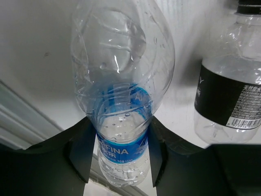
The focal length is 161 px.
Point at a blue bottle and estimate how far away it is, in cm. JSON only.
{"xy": [123, 102], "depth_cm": 12.0}
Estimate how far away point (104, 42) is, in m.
0.120
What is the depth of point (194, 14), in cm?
12.1
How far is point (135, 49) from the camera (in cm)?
12.8
